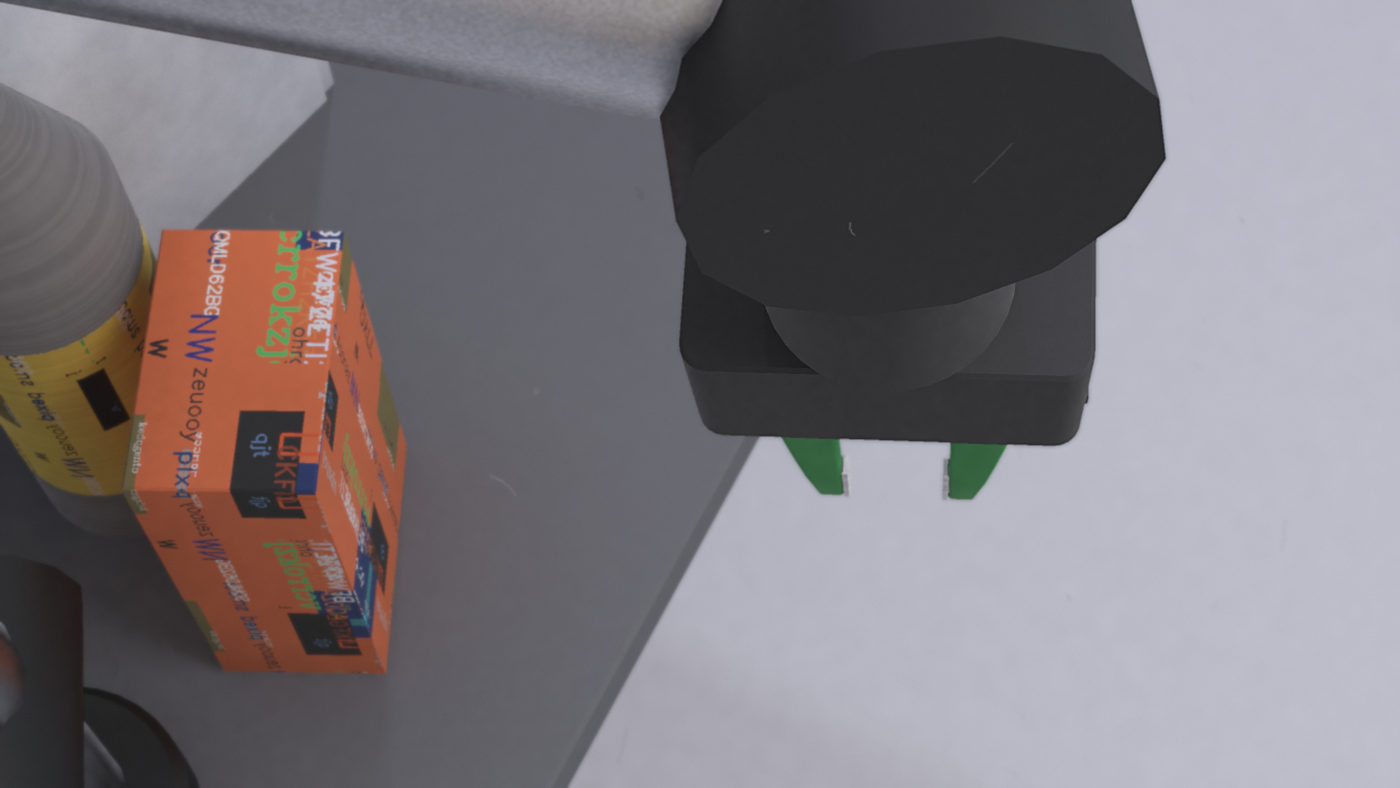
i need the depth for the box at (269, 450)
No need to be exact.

I'd estimate 70 cm.

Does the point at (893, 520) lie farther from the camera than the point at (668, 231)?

Yes

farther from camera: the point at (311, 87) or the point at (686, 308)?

The point at (311, 87) is further.

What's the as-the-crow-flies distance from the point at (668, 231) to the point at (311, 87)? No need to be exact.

Somewhere around 17 cm.

